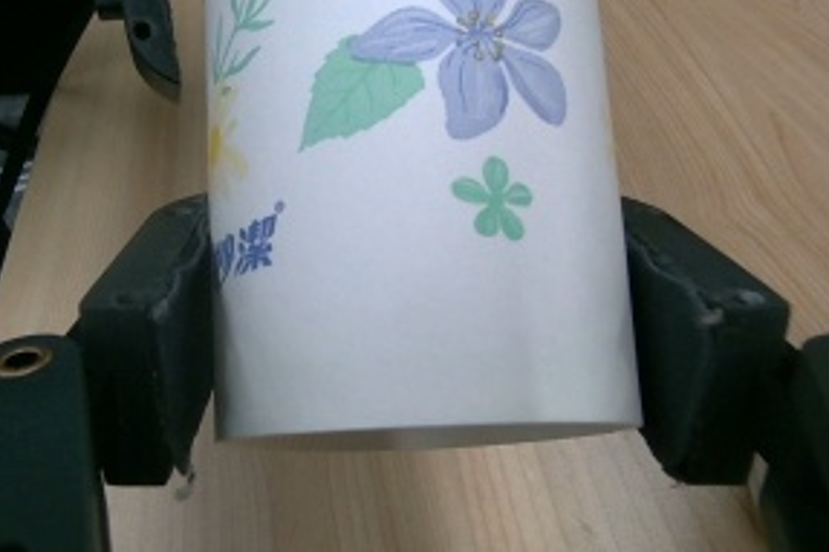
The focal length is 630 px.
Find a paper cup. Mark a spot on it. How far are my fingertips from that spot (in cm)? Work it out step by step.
Where the fingertips would meet: pixel (400, 241), depth: about 11.2 cm
Paper cup: pixel (426, 322), depth: about 6.6 cm
Ahead = object depth - fingertip depth = 6.6 - 11.2 = -4.6 cm
Right of the fingertips: about -0.1 cm
Down from the fingertips: about 0.6 cm
Total distance = sqrt(ahead^2 + right^2 + down^2) = sqrt((-4.6)^2 + (-0.1)^2 + 0.6^2) = 4.6 cm
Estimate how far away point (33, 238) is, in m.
0.29
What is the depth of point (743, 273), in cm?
7.2
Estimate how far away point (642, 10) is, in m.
0.34
